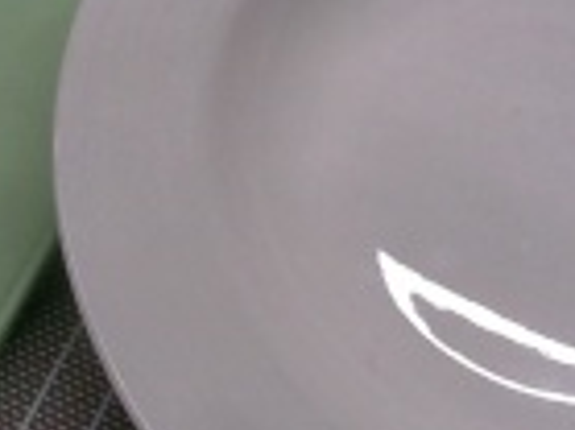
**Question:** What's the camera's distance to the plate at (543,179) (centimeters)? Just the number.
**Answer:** 20.9

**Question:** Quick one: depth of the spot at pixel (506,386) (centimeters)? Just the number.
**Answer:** 18.8

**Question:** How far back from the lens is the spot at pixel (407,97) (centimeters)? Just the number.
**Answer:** 21.2

